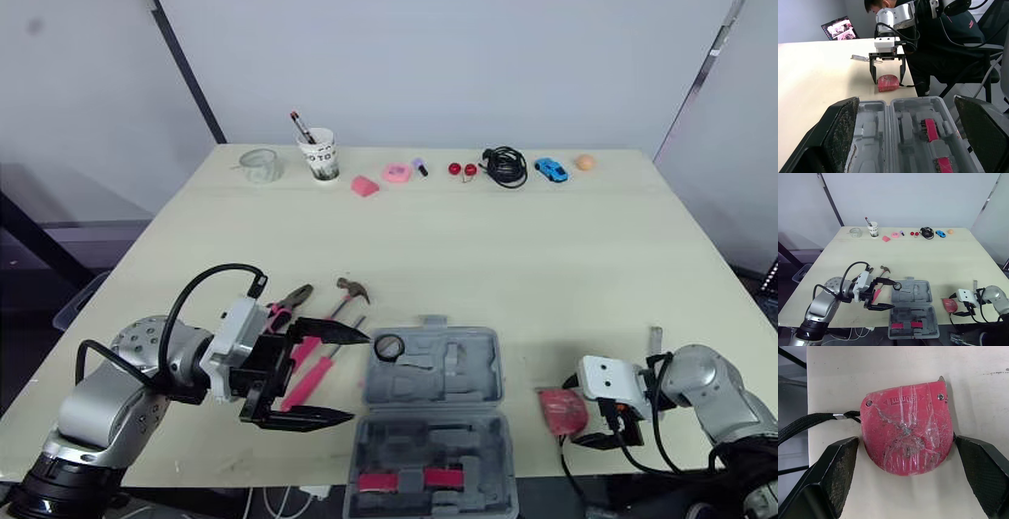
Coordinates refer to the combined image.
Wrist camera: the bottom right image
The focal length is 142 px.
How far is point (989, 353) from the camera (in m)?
0.11
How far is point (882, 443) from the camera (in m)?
0.09
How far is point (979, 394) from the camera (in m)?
0.10
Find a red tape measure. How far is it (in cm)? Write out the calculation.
Position in the image: (906, 438)
Edges: (863, 440), (951, 420)
Span in the image = sqrt((951 - 863)**2 + (440 - 420)**2) = 90 px
Physical span ~ 5.7 cm
Depth = focal length * physical span / span in the image = 142 * 5.7 / 90 = 9.0 cm
